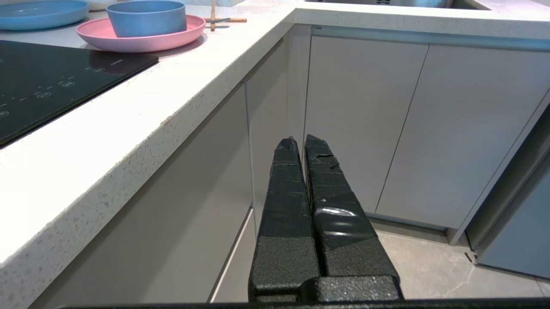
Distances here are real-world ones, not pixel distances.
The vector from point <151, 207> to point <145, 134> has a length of 9 cm.
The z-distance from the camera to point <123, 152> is 23 cm.
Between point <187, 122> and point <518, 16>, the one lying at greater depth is point <518, 16>.
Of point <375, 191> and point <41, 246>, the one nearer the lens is point <41, 246>.
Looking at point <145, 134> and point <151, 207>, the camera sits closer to point <145, 134>.
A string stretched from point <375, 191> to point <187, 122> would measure 95 cm.
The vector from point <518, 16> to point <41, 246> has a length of 97 cm.
